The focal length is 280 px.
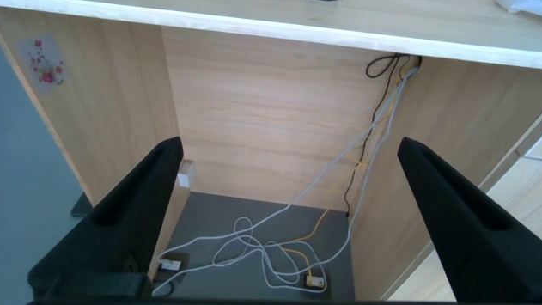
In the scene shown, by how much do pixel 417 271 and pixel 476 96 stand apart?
1.409ft

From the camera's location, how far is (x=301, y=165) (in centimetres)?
119.6

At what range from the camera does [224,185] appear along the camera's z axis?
52.05 inches

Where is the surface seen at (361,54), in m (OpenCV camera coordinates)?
(0.274, -0.298, 0.874)

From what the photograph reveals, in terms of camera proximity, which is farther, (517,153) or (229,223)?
(229,223)

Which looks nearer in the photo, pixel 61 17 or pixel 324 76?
pixel 61 17

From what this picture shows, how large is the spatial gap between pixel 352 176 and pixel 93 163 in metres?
0.924

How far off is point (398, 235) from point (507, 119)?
444 mm

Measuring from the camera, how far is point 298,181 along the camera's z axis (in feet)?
4.146

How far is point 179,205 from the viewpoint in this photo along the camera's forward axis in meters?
1.253

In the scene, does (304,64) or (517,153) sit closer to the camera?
(517,153)

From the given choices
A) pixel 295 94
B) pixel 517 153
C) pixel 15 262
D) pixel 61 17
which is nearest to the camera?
pixel 517 153

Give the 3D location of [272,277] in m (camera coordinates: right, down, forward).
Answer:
(0.006, 0.495, 1.122)

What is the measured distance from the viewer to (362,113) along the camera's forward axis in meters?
1.004

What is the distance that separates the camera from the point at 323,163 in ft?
3.864

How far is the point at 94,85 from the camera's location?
0.613m

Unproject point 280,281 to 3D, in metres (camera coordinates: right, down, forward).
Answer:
(0.037, 0.506, 1.115)

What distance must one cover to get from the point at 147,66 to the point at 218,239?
29.15 inches

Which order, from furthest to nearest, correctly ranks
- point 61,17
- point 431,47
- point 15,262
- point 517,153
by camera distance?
point 15,262
point 61,17
point 517,153
point 431,47

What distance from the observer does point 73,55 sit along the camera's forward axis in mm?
548

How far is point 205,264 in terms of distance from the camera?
1.145 metres

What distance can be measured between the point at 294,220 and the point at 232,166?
370 millimetres

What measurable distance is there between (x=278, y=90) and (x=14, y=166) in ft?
4.404
